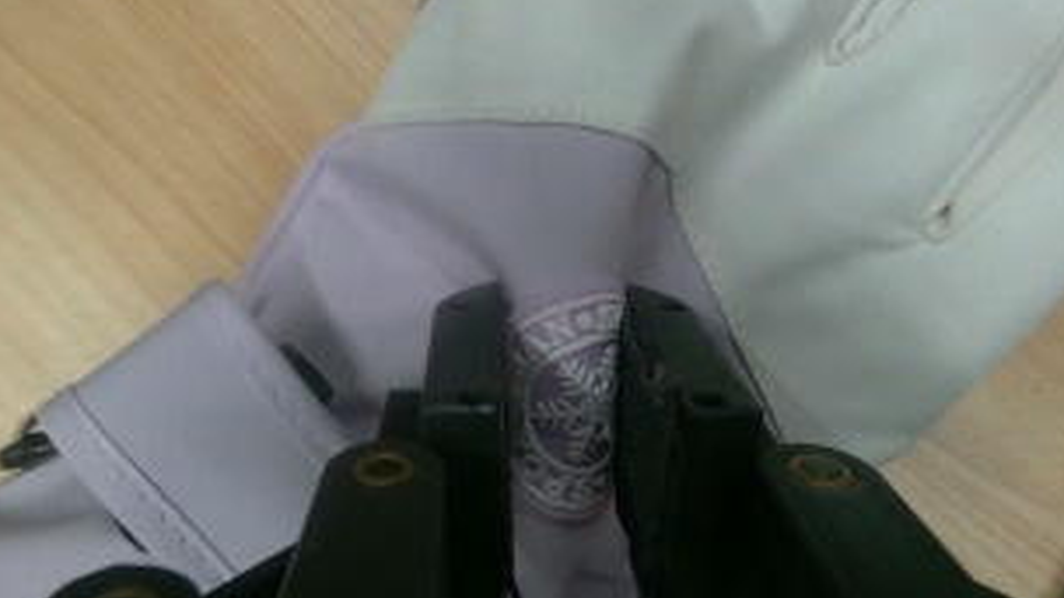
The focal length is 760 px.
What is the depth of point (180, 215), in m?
0.177
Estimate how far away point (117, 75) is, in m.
0.182
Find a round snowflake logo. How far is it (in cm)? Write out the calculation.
Position in the image: (558, 410)
Endpoints: (568, 302), (568, 519)
Apparent size = 519 - 302 = 217 px
True size ~ 3.1 cm
Depth = focal length * true size / apparent size = 760 * 3.1 / 217 = 10.9 cm
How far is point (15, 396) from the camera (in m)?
0.170
